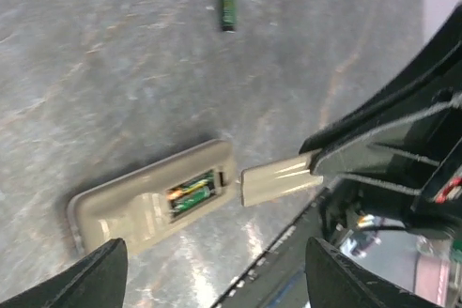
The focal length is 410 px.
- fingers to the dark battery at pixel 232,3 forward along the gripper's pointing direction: 0.21 m
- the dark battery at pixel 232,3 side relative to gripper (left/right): right
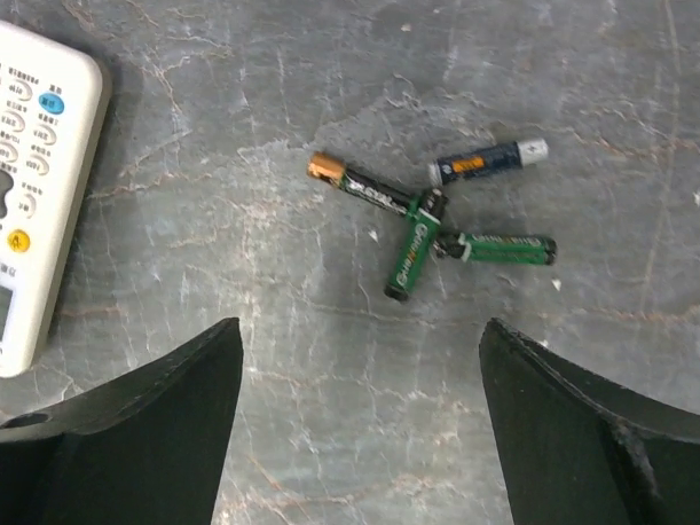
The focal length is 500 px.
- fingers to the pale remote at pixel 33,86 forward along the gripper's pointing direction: 0.08 m
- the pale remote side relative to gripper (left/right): left
